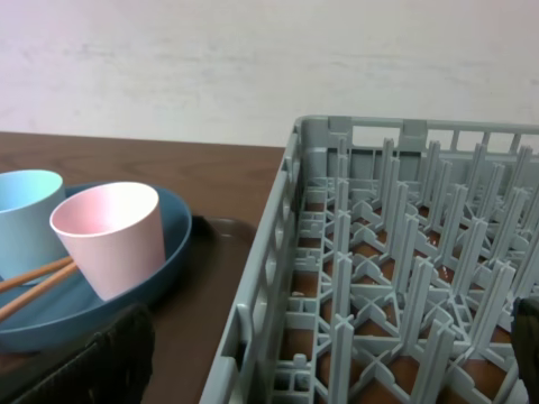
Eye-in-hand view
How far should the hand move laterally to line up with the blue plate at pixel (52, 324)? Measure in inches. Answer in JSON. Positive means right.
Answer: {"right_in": -7}
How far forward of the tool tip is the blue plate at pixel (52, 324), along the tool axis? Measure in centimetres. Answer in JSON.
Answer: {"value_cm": 11}
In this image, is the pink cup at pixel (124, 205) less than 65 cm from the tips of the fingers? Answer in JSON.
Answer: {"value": true}
